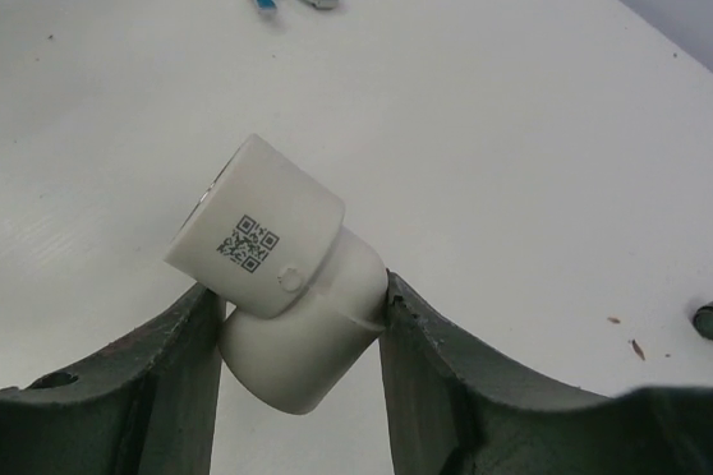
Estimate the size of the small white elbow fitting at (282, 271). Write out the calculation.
True span ≈ 4.6 cm
Edge pixels: (218, 344), (343, 203)
Apparent span = sqrt((343 - 218)^2 + (344 - 203)^2) = 188 px
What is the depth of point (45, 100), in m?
0.366
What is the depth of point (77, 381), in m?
0.074
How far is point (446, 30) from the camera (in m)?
0.462
